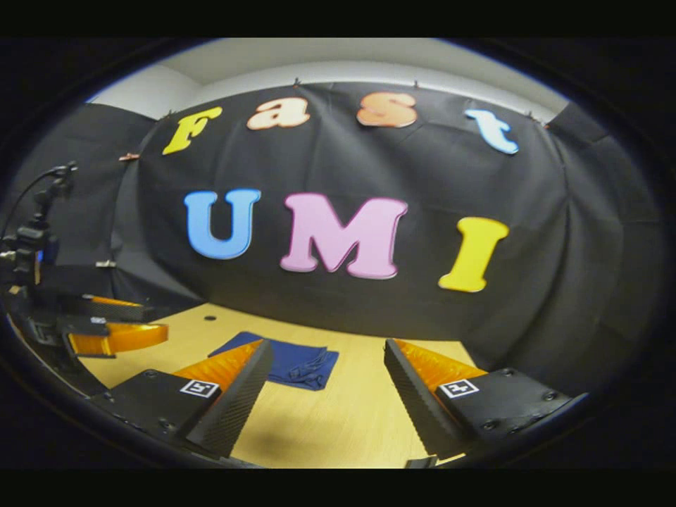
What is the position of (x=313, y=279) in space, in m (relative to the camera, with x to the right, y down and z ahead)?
(-0.076, 0.092, 0.702)

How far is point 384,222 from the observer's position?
2.018 ft

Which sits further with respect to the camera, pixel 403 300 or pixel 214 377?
pixel 403 300

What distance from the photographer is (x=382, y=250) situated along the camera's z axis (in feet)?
2.081

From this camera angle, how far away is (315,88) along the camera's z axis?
564 mm

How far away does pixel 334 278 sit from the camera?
68.8 centimetres

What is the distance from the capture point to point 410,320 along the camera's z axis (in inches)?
26.58

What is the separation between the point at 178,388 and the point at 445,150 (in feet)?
2.388

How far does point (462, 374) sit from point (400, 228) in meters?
0.564

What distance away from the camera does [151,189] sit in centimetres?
72.8

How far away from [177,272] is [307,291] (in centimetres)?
62.7

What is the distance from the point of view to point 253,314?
79.0cm

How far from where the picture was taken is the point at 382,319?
69.1cm

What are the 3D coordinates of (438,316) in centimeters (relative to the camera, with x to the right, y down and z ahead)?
(32.9, 22.9, 65.6)

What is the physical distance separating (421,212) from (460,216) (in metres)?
0.119

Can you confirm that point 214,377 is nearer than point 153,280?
Yes

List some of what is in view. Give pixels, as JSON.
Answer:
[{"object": "jeans", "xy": [288, 362]}, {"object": "table", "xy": [341, 422]}, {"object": "stand", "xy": [34, 232]}]

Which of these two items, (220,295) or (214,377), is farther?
(220,295)
